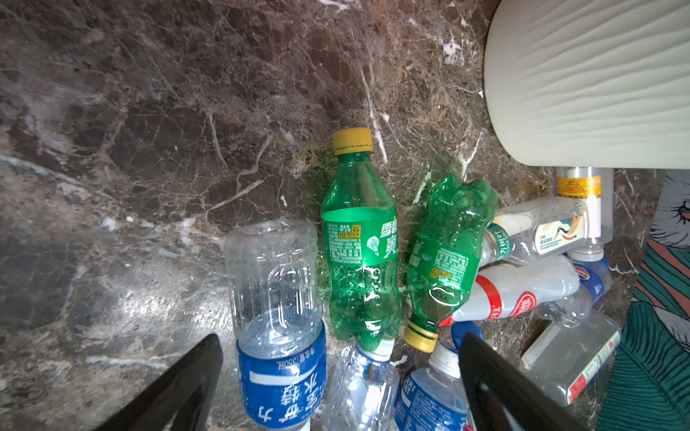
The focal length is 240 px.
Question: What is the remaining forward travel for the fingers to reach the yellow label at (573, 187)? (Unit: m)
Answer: The yellow label at (573, 187): 0.255 metres.

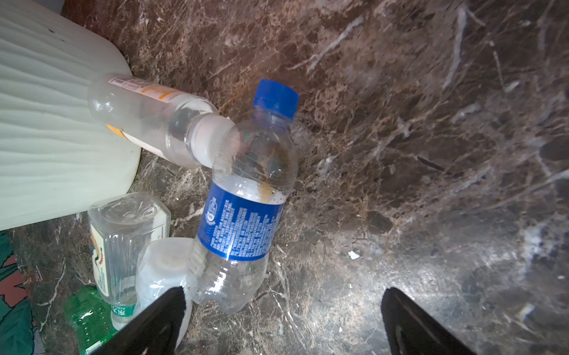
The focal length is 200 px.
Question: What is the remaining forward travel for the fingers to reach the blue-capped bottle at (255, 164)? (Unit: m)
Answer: The blue-capped bottle at (255, 164): 0.060 metres.

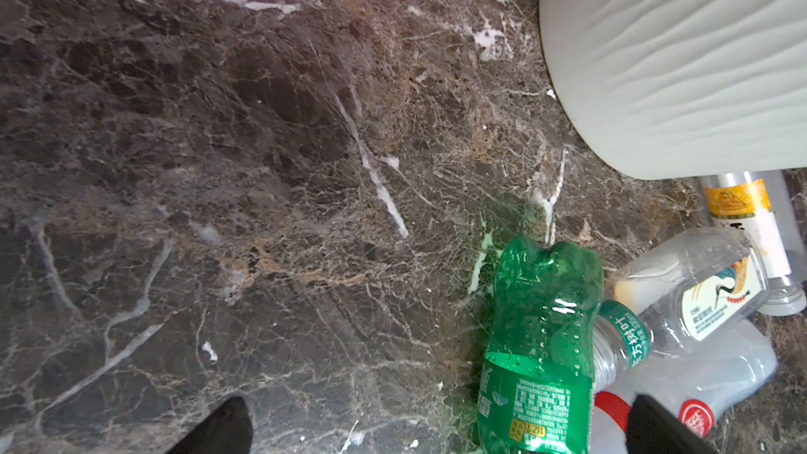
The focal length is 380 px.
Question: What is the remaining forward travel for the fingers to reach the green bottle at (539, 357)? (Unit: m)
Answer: The green bottle at (539, 357): 0.078 metres.

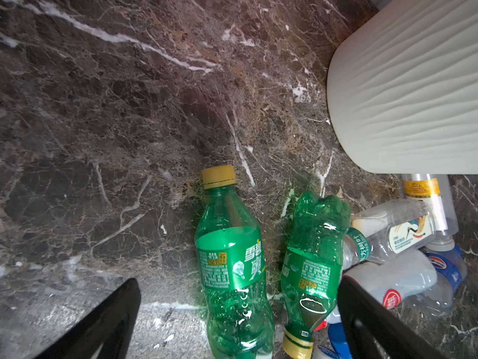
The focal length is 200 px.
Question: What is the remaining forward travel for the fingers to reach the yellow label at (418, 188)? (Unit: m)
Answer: The yellow label at (418, 188): 0.228 metres.

